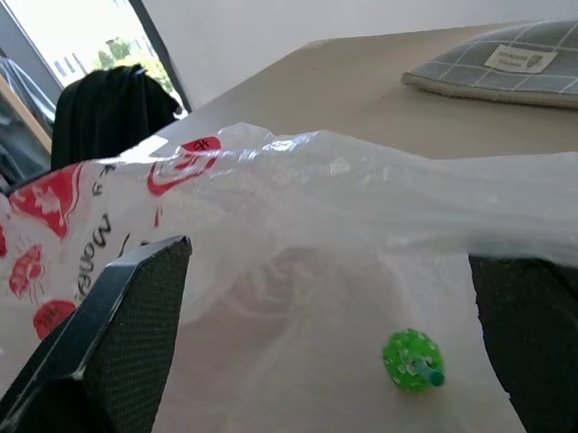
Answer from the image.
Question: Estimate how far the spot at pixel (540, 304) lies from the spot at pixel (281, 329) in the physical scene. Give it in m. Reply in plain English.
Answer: The distance of the spot at pixel (281, 329) from the spot at pixel (540, 304) is about 0.135 meters.

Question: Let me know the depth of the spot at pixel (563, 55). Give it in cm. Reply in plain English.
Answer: The spot at pixel (563, 55) has a depth from the camera of 27.8 centimeters.

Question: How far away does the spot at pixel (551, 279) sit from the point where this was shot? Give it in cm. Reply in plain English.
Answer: The spot at pixel (551, 279) appears at a camera distance of 6.9 centimeters.

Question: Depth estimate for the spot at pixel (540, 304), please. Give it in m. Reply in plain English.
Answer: The spot at pixel (540, 304) is at a depth of 0.068 meters.

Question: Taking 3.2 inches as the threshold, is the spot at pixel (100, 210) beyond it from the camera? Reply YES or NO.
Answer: YES

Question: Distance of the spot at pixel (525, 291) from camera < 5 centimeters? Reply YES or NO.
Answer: NO

